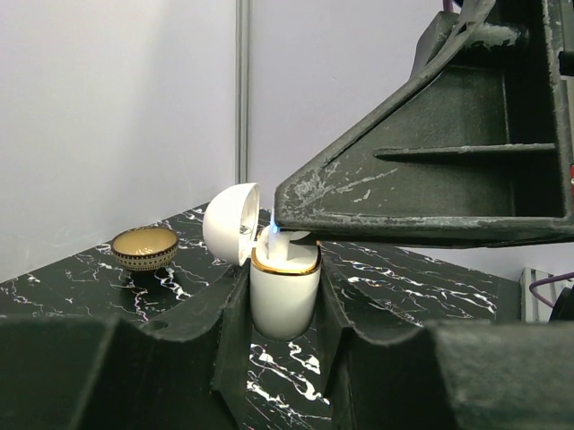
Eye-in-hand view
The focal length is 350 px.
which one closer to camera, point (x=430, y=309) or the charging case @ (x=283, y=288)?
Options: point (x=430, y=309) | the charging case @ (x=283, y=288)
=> the charging case @ (x=283, y=288)
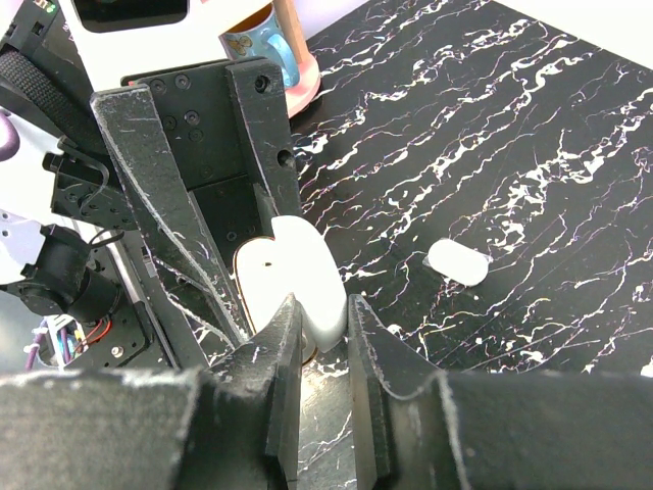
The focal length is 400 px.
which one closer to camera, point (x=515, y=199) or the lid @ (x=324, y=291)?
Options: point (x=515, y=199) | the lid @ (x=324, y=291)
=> the lid @ (x=324, y=291)
